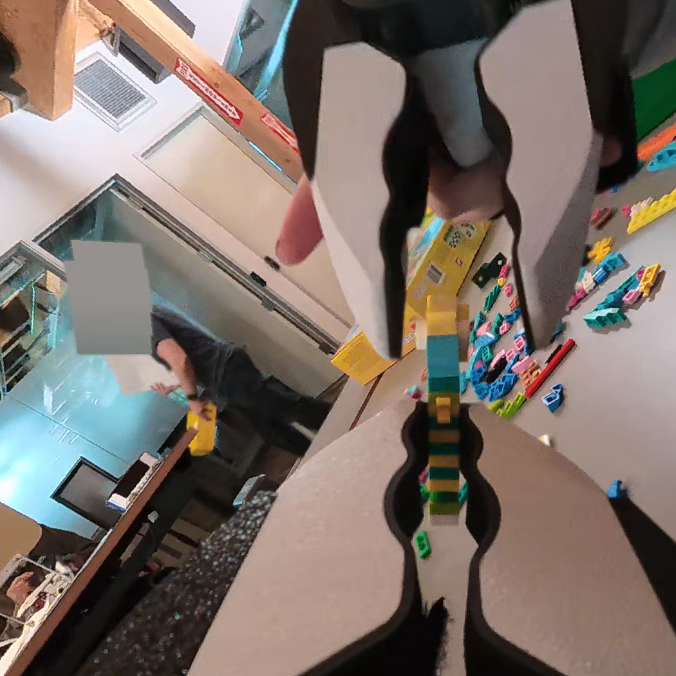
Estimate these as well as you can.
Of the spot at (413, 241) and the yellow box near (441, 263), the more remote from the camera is the spot at (413, 241).
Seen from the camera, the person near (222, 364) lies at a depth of 2567 mm.
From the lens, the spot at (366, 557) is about 77 mm away.
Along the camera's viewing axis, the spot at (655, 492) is 184 mm out.
